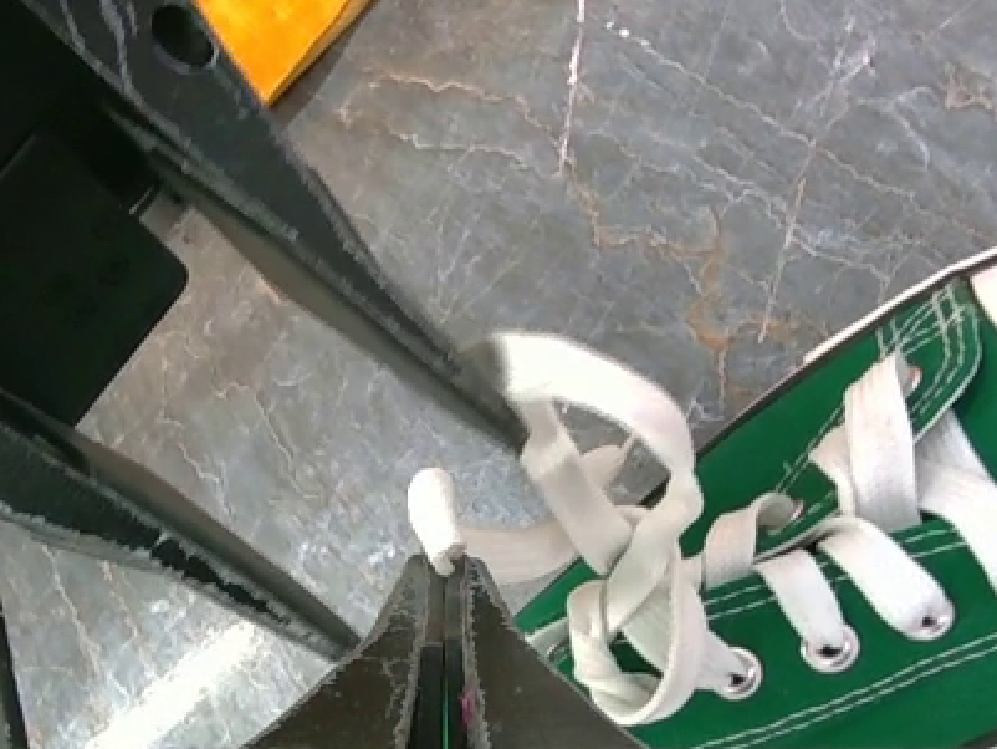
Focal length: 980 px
<question>Tell me the sideways offset of the shoe relative to the end effector. (Unit: centimeters)</question>
<answer>8.9 centimetres to the right or so.</answer>
<question>Along the approach vector, what's the offset from the TCP to the shoe in centimeters?</question>
<answer>1.2 centimetres ahead.</answer>
